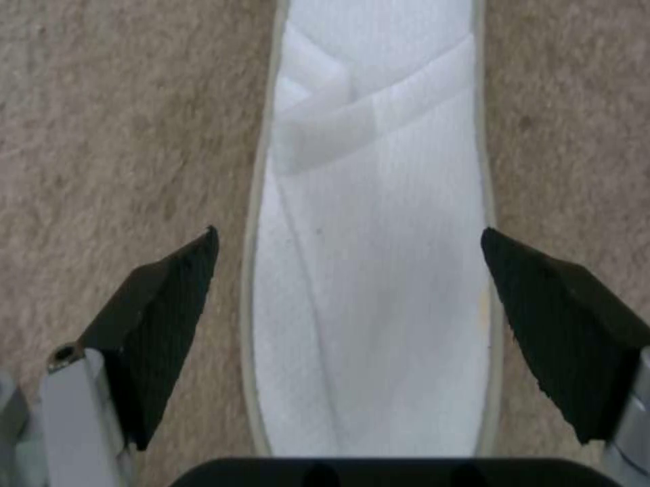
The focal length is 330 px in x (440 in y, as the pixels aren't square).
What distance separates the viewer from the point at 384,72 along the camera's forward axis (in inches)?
5.71

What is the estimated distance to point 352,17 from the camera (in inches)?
5.78

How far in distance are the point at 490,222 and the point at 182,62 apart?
151 mm

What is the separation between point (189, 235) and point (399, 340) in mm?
102

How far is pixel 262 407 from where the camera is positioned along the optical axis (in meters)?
0.15

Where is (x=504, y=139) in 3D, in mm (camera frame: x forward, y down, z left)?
(139, -34, -77)

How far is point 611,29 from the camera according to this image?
133 mm

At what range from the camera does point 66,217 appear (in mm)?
159

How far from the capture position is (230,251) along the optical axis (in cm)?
15.1

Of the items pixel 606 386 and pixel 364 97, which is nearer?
pixel 606 386

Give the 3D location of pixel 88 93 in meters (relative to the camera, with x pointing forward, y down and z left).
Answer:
(0.158, -0.056, 0.115)

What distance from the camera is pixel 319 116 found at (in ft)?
0.48

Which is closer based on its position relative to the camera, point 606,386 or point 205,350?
point 606,386

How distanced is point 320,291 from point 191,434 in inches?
3.13

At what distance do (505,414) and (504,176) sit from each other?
0.08 metres

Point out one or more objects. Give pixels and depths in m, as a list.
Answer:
- slipper (378,270): 0.142 m

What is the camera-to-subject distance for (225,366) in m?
0.15
